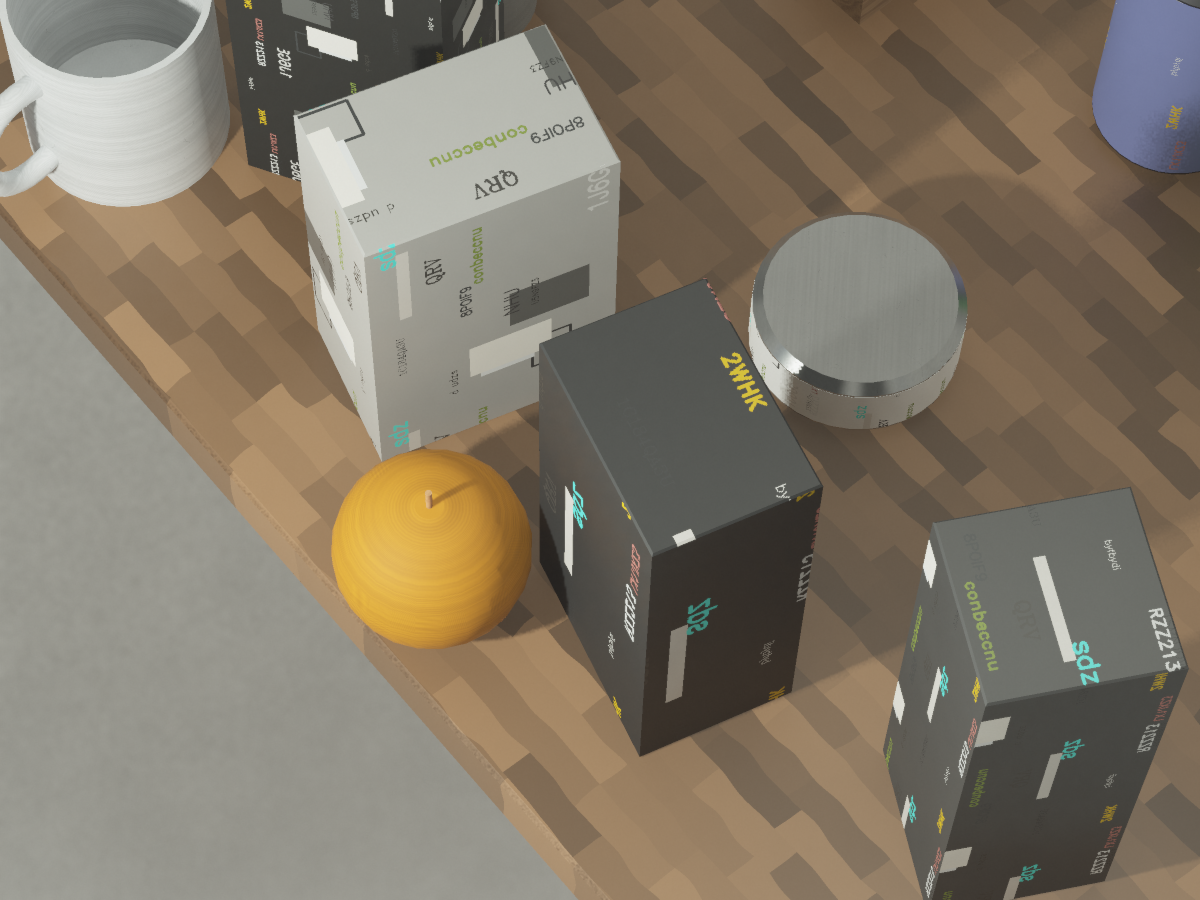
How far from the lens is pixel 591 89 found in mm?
1421

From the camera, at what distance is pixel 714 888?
1.252m

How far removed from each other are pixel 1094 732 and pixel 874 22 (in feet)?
1.387

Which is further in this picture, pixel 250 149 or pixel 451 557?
pixel 250 149

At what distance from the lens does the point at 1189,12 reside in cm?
130.5

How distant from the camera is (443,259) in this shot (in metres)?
1.225

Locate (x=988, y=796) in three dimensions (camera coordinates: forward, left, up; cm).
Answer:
(115.3, -13.2, -11.8)

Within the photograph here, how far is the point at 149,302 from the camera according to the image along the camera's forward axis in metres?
1.368

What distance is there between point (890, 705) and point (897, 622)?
35 millimetres

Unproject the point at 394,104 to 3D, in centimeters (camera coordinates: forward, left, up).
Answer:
(123.1, 7.5, 12.5)

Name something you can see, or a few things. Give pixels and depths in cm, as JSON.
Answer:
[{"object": "can", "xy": [857, 320], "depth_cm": 132.8}]

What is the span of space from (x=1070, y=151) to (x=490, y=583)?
1.093 ft

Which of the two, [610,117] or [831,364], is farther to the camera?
[610,117]

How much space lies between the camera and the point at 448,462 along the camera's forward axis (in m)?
1.262

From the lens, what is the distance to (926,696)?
1.176 metres

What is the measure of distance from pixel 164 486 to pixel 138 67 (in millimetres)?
830

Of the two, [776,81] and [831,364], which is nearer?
[831,364]

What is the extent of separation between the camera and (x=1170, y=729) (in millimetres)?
1285
